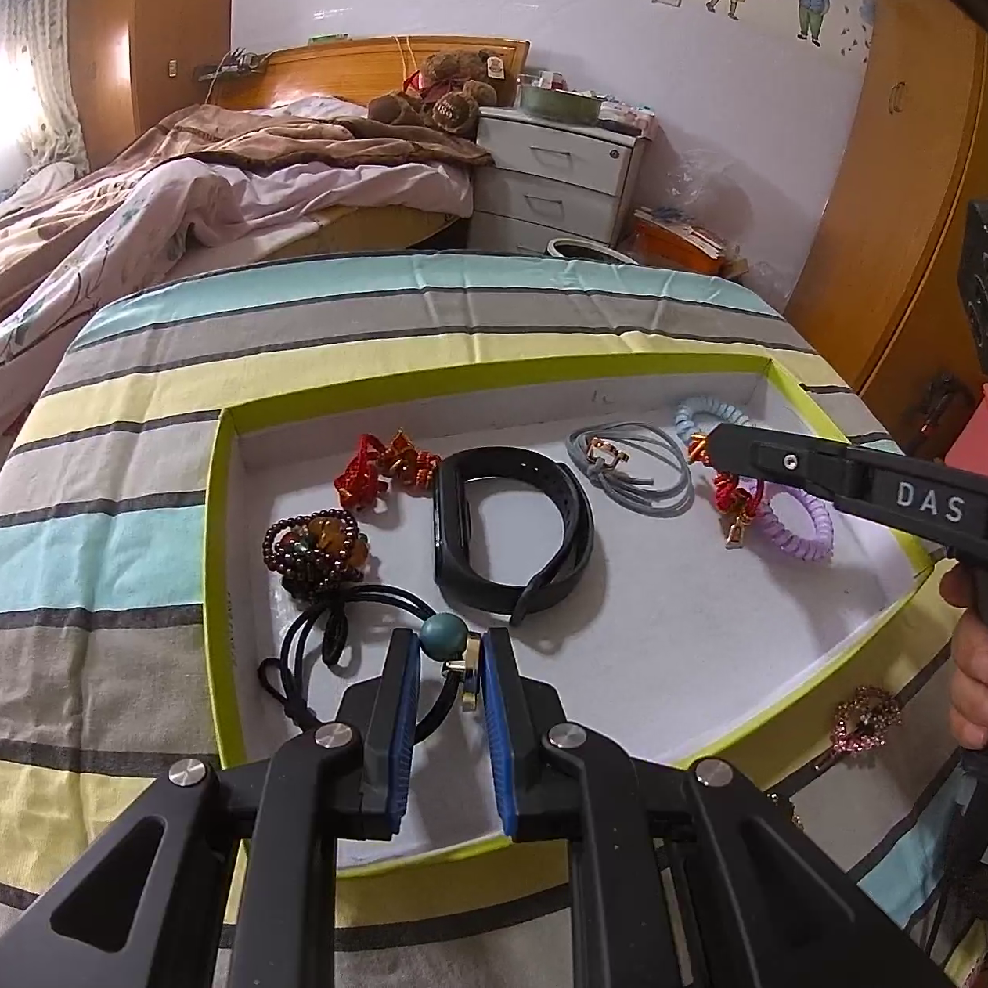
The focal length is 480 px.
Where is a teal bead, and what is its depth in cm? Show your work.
Location: (443, 636)
Edges: (443, 613), (443, 661)
Size in the image = 661 - 613 = 48 px
Real size ≈ 1.3 cm
Distance = focal length · real size / size in the image = 480 · 1.3 / 48 = 13.0 cm
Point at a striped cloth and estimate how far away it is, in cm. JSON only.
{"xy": [69, 686], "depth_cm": 11.3}
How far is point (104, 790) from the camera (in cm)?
9.7
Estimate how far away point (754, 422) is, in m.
0.233
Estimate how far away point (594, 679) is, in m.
0.138
